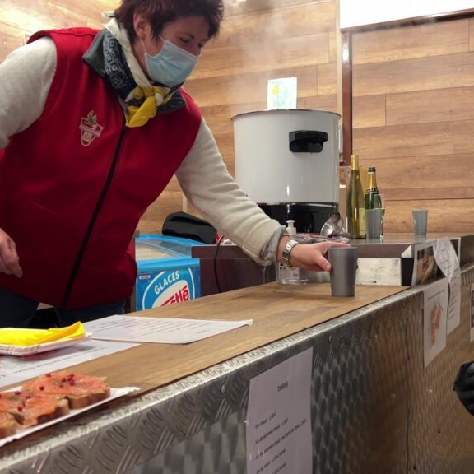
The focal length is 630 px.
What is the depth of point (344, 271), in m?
1.358
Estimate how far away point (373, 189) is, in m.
2.383
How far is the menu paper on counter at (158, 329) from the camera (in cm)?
97.4
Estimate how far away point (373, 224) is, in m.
2.150
